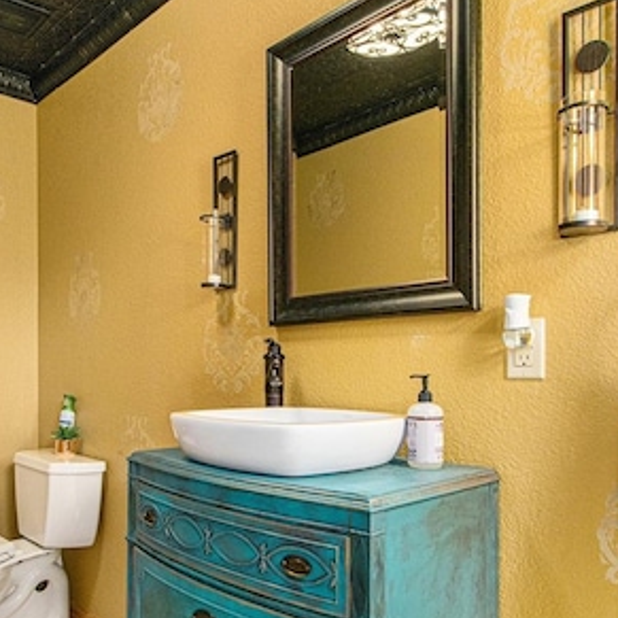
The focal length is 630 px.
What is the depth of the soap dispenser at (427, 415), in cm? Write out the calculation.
Opposite edges: (425, 373), (425, 469)
Real size ~ 19.4 cm
Apparent size = 469 - 373 = 96 px
Depth = focal length * real size / apparent size = 630 * 19.4 / 96 = 127.3 cm
